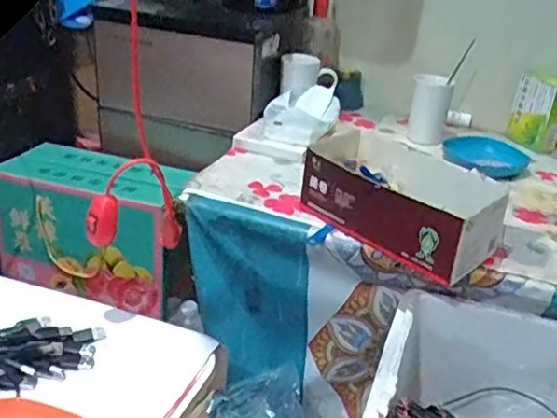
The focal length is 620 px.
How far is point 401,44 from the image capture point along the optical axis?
1.266 metres

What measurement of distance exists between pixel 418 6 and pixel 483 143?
12.94 inches

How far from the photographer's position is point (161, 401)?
0.558 m

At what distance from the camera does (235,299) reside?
917 mm

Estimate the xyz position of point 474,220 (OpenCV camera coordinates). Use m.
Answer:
(0.224, 0.013, 0.695)

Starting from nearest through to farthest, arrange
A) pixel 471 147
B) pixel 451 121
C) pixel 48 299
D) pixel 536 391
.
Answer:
1. pixel 48 299
2. pixel 536 391
3. pixel 471 147
4. pixel 451 121

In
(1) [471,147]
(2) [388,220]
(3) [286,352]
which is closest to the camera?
(2) [388,220]

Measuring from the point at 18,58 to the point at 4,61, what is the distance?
3.1cm

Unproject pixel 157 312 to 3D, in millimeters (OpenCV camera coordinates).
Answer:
(-212, 181, 1094)

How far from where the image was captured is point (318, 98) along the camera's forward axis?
3.532 feet

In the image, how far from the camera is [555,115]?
1089 millimetres

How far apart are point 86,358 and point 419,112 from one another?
764mm

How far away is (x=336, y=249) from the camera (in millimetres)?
818

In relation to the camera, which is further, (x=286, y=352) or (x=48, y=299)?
(x=286, y=352)

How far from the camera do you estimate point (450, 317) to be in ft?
2.727

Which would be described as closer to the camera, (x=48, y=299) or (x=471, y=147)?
(x=48, y=299)

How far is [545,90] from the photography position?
1.087m

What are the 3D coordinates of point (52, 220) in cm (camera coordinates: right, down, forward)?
(-37.9, 2.0, 105.7)

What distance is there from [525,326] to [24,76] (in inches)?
35.59

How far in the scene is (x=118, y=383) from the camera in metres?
0.576

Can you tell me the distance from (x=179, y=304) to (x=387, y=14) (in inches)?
26.98

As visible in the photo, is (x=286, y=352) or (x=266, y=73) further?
(x=266, y=73)

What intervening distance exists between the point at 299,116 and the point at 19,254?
55.4 centimetres
